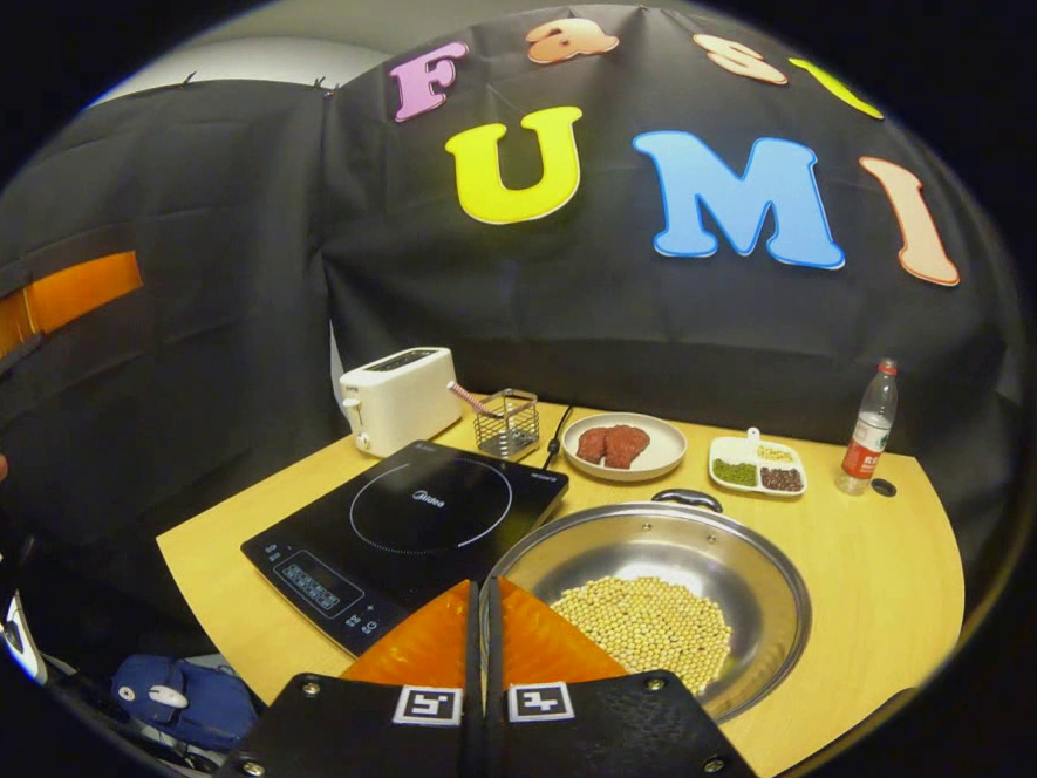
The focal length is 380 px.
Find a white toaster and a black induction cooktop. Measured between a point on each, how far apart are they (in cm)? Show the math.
White toaster: pixel (403, 405), depth ≈ 64.9 cm
Black induction cooktop: pixel (413, 529), depth ≈ 39.4 cm
Offset across the image ≈ 17.9 cm
Depth offset = 64.9 − 39.4 = 25.5 cm
Straight-line distance = √(offset across the image² + depth offset²) = √(17.9² + 25.5²) = 31.2 cm
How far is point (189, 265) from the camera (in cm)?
79.2
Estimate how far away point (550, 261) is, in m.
0.687
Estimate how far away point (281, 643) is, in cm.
27.8
